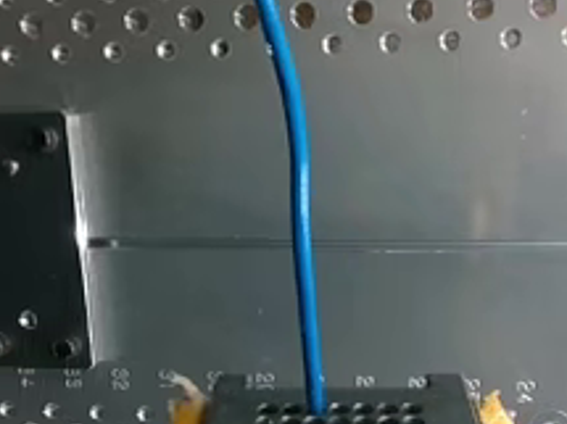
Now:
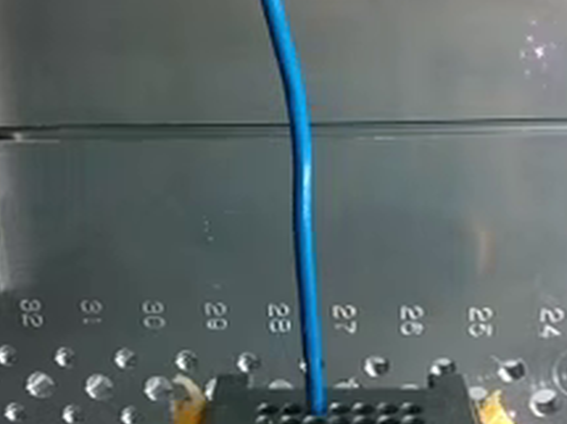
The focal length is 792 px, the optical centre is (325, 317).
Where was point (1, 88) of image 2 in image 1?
[107, 209]
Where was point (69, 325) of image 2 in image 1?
[149, 388]
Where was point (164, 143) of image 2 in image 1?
[230, 252]
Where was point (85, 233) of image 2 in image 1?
[166, 318]
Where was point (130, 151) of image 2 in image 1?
[203, 257]
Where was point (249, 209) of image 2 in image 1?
[293, 302]
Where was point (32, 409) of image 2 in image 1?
out of view
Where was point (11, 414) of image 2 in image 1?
out of view
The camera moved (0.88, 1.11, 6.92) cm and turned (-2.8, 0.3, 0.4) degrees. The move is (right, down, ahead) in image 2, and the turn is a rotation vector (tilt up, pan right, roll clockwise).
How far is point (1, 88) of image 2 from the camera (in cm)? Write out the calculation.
Same point in image 1: (107, 209)
Lens distortion: small
With the camera's turn undone = (107, 209) rotated by (2.8, -0.3, -0.4) degrees = (100, 171)
Parallax in x = 100 - 1 = 99 px
Pixels from centre = 100 - 325 = -225 px
Depth = (focal length * move right - pixels from centre * move ahead) / parallax = (792 * 0.88 - (-225) * 6.92) / 99 = (696.96 - (-1557)) / 99 = 2253.96 / 99 = 22.8 cm
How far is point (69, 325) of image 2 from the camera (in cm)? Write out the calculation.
Same point in image 1: (149, 388)
Lens distortion: small
With the camera's turn undone = (149, 388) rotated by (2.8, -0.3, -0.4) degrees = (146, 350)
Parallax in x = 146 - 69 = 77 px
Pixels from centre = 146 - 325 = -179 px
Depth = (focal length * move right - pixels from centre * move ahead) / parallax = (792 * 0.88 - (-179) * 6.92) / 77 = (696.96 - (-1238.68)) / 77 = 1935.64 / 77 = 25.1 cm
